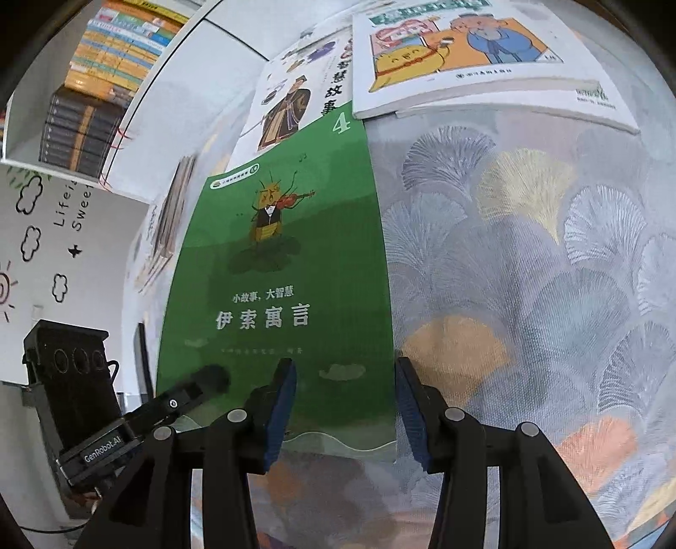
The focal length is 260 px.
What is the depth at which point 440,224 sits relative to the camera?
0.121m

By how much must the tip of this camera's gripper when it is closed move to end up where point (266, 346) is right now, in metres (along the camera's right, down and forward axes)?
(-0.040, -0.010, 0.002)

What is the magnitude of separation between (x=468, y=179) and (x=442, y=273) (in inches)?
2.10

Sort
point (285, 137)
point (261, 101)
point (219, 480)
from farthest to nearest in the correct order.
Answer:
point (261, 101) → point (285, 137) → point (219, 480)

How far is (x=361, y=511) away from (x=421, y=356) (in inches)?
4.07

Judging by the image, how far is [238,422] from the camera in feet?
0.236

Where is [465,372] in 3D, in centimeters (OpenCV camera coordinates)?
(5.6, 3.4, 10.4)

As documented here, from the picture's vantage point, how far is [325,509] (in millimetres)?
129

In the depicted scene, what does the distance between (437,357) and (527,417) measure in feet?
0.175

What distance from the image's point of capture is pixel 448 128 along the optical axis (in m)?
0.123

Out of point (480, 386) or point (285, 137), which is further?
point (285, 137)

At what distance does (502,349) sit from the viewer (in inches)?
3.80

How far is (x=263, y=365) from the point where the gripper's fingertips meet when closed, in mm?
42

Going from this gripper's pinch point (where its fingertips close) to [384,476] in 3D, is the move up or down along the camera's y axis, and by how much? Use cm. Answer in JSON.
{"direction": "down", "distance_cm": 6.1}

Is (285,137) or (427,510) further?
(285,137)

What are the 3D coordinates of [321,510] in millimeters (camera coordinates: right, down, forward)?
(-13, 143, 130)

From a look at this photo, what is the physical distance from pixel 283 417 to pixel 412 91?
197 millimetres

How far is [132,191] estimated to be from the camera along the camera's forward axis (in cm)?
50.4

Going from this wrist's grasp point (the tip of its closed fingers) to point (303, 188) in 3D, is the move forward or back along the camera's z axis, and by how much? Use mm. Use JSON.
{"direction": "forward", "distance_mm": 36}

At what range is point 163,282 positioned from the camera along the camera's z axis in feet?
1.077

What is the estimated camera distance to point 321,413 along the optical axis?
0.120 m

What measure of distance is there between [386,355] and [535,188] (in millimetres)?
113

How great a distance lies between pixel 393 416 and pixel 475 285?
7.2cm

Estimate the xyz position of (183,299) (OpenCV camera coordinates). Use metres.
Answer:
(-0.113, 0.002, 0.163)

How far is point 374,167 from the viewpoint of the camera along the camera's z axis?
0.148 m

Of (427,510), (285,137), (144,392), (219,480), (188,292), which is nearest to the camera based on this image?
(219,480)

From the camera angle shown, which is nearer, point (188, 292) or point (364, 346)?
point (364, 346)
